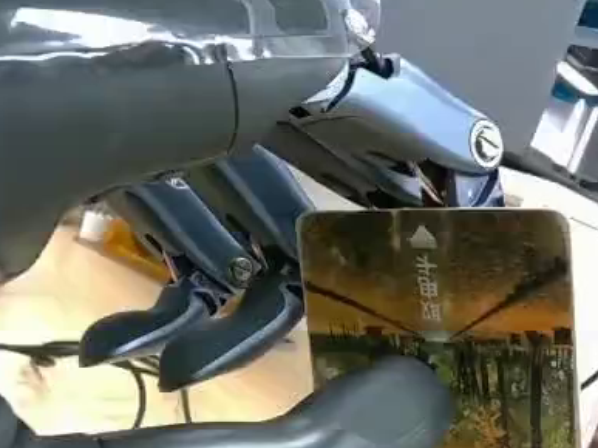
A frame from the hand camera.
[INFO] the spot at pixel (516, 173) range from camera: 378 millimeters
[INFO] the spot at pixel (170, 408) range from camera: 468 millimeters
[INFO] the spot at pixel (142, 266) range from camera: 846 millimeters
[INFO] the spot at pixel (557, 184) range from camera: 379 millimeters
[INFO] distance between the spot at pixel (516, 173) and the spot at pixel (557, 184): 27 millimeters
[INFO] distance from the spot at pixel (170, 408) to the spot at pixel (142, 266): 397 millimeters
